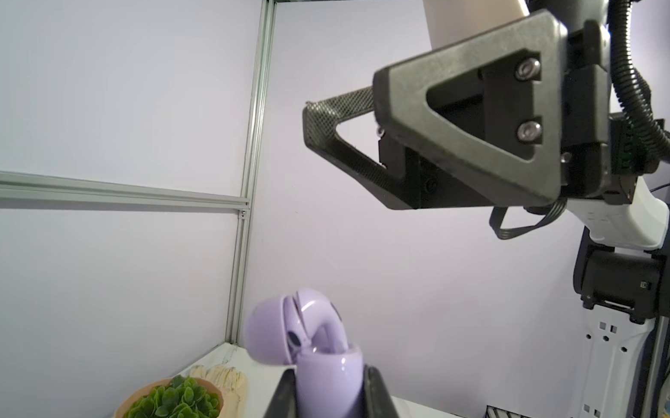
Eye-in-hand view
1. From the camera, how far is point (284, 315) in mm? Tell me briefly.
Along the camera's viewing axis, point (284, 315) is 88 mm out.
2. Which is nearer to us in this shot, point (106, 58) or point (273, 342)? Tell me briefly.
Between point (106, 58) and point (273, 342), the lens is nearest to point (273, 342).
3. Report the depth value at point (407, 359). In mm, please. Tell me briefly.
Point (407, 359) is at a depth of 761 mm.
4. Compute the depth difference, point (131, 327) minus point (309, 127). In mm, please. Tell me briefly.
The range offset of point (131, 327) beyond point (309, 127) is 443 mm.
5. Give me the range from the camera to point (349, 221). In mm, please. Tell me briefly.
The distance between the lens and point (349, 221) is 804 mm.
